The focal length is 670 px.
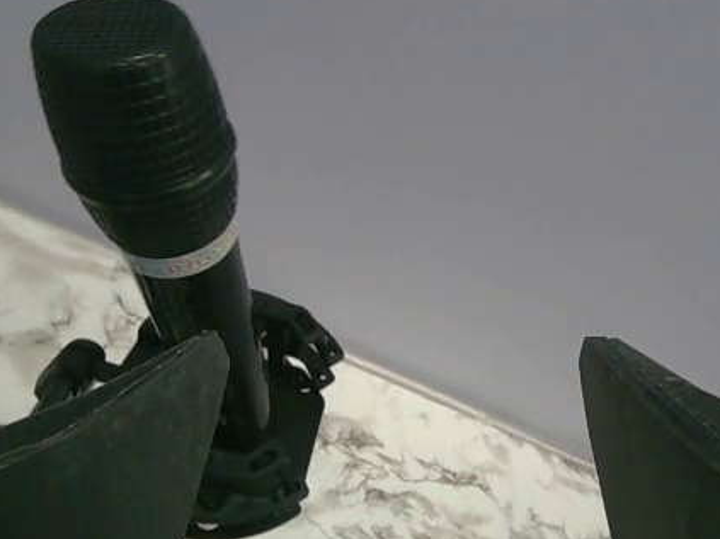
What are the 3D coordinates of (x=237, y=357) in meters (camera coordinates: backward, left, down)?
(-0.247, 0.044, 0.032)

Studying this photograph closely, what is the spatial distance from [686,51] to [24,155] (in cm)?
48.5

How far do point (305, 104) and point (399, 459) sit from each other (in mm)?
385

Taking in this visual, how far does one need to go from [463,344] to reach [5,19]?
0.46 metres

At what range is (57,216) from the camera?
1.961 feet

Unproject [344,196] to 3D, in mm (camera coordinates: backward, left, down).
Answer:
(-525, 11, -57)

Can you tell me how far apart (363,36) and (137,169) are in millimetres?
271

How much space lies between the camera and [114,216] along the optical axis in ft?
0.60

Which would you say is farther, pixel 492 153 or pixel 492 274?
pixel 492 274

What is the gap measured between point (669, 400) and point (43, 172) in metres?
0.56

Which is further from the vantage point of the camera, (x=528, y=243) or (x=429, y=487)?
(x=429, y=487)

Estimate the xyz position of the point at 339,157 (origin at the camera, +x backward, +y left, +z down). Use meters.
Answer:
(-0.494, 0.014, -0.082)

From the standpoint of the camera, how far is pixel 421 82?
1.401ft

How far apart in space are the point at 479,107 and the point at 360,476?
14.99 inches

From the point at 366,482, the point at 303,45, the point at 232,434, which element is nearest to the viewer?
the point at 232,434

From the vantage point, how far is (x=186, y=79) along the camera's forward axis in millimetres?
164

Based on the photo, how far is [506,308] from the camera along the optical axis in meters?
0.61

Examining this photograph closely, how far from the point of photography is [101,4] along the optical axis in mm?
169

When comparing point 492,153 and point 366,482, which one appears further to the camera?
point 366,482

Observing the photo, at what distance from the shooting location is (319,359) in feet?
1.00

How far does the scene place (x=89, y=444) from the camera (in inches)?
3.75

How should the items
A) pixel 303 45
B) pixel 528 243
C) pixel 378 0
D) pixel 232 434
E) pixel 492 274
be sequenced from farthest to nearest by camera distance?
pixel 492 274, pixel 528 243, pixel 303 45, pixel 378 0, pixel 232 434

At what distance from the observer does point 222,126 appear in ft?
0.60
